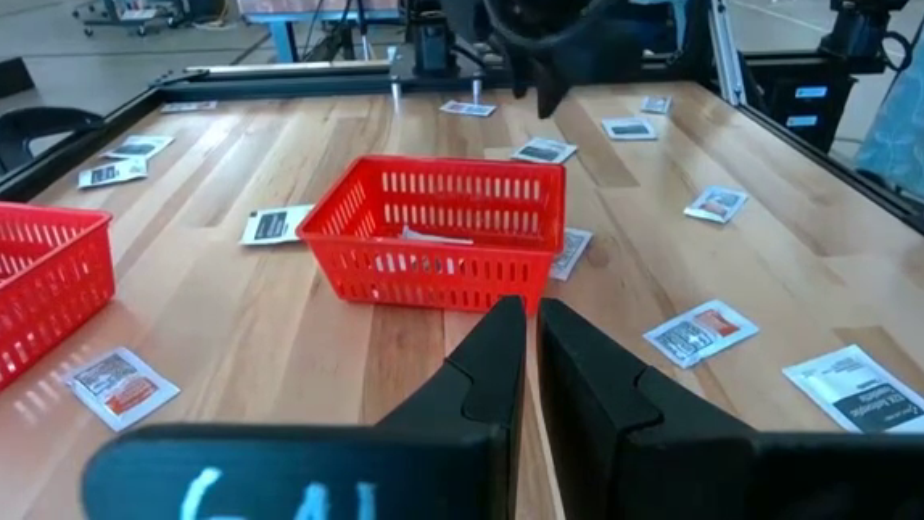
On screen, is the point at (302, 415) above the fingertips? Nope
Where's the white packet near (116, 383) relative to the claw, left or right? Left
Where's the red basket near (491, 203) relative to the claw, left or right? Left
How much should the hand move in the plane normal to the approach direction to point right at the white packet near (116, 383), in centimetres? Left by 21.3 cm / down by 11.6 cm
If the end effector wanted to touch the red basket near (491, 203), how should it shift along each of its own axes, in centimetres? Left by 1.0 cm / down by 5.7 cm / forward by 28.2 cm
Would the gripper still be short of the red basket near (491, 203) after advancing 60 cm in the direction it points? Nope
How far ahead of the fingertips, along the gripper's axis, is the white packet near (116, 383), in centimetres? 13.8 cm
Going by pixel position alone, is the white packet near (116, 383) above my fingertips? Nope
